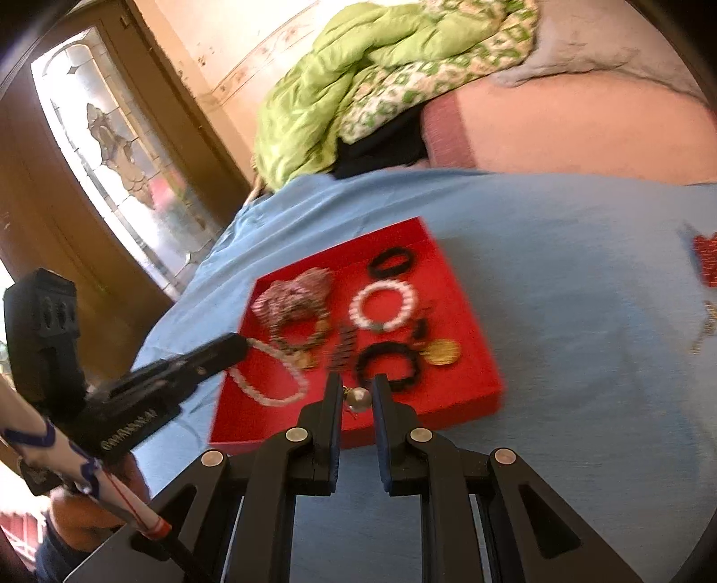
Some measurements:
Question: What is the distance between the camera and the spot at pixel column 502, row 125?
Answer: about 36 cm

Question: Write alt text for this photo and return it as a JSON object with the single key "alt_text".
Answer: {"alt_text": "A black two-fingered gripper holds a small round bead over a red open box of bracelets on a blue cloth, with bedding and a decorative glass panel behind."}

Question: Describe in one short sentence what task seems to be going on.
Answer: A gripper seems to be picking up or placing a small piece of jewellery at a red box.

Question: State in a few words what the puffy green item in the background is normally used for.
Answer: Keeping warm in bed

